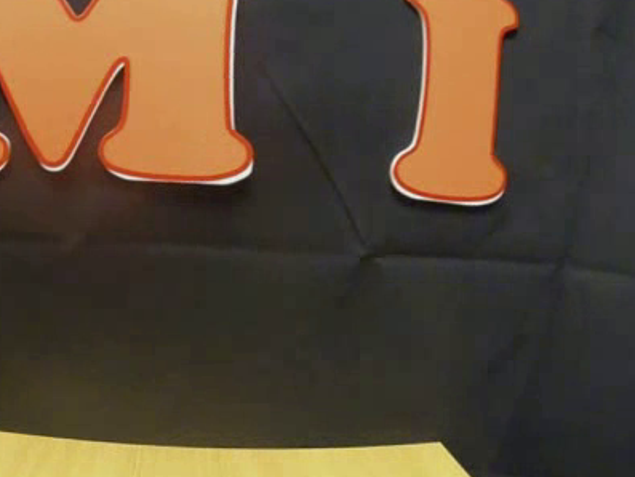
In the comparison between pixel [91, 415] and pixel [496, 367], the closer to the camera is pixel [91, 415].
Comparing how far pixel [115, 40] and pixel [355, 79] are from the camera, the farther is pixel [355, 79].
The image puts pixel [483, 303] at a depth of 62 centimetres.
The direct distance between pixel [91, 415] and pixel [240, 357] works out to 20 centimetres.
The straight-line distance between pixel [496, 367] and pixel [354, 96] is 43 centimetres.
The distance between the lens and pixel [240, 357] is 55 centimetres.
